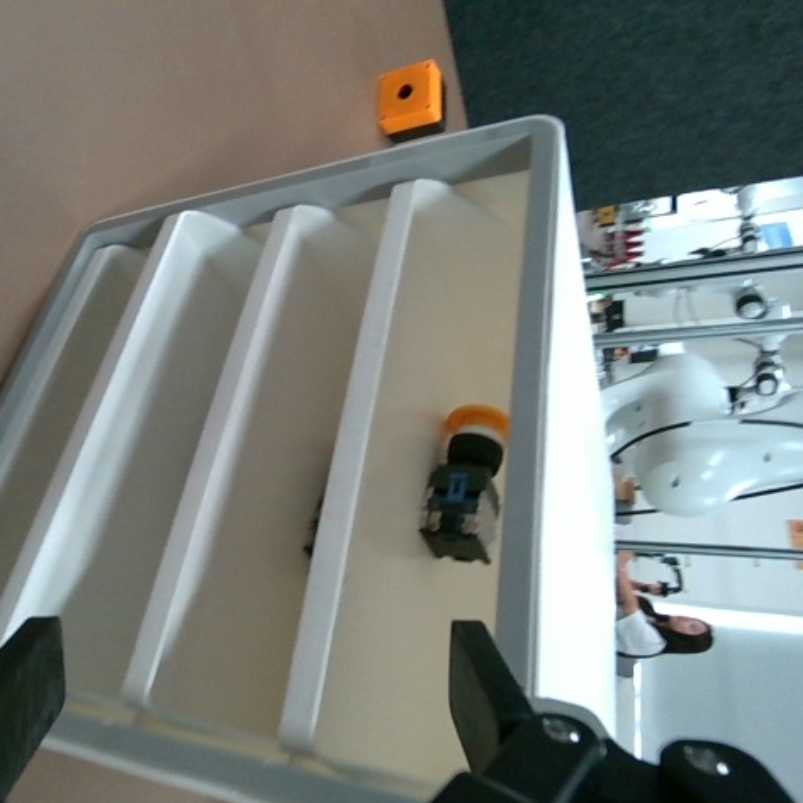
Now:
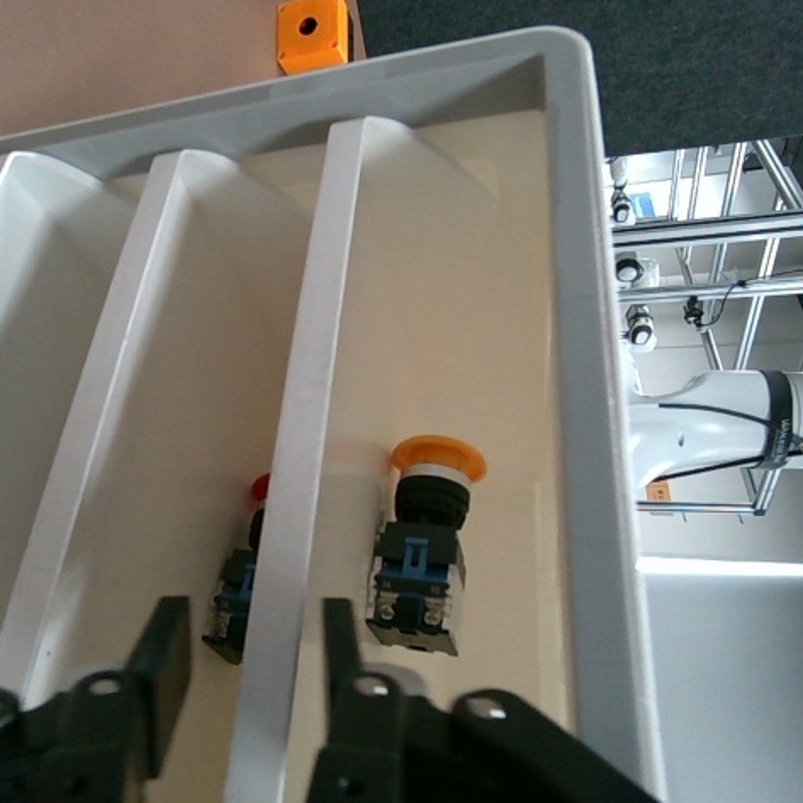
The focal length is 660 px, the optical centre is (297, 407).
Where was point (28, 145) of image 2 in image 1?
[192, 206]
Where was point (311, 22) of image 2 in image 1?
[407, 89]
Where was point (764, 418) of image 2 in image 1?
out of view
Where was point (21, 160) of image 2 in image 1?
[188, 217]
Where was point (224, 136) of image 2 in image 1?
[324, 195]
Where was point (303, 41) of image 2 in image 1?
[400, 105]
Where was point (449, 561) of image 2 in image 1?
[481, 489]
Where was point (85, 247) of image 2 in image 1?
[227, 274]
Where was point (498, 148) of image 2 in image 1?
[511, 196]
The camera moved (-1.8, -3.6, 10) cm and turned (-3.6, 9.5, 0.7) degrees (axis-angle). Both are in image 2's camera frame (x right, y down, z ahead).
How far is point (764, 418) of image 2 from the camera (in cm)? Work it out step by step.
In image 1: out of view, so can't triangulate
Estimated depth: about 69.2 cm
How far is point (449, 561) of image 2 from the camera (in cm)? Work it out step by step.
In image 1: (481, 489)
Lens distortion: small
Corrected for the turn = (481, 489) rotated by (3.6, -9.5, -0.7) degrees = (367, 444)
Shift in y = 444 - 561 = -117 px
Pixels from centre = 444 - 407 = 37 px
Depth = (focal length * move down - pixels from centre * move ahead) / shift = (660 * (-3.6) - 37 * 10) / (-117) = (-2376 - 370) / (-117) = -2746 / (-117) = 23.5 cm
